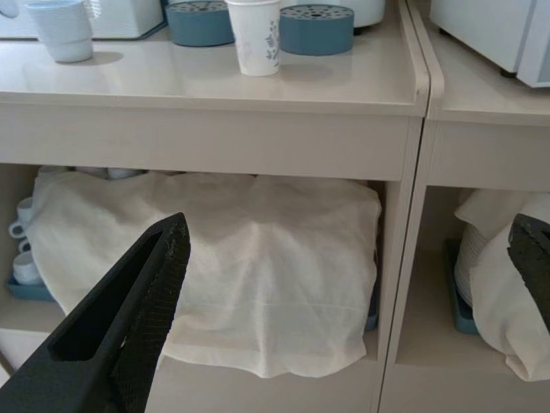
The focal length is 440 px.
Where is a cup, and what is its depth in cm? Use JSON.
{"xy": [69, 29], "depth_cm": 61.0}
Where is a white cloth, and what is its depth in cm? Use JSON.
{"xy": [274, 304], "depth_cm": 80.6}
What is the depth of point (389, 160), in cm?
54.8
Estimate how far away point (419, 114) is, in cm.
49.9
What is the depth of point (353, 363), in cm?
80.9
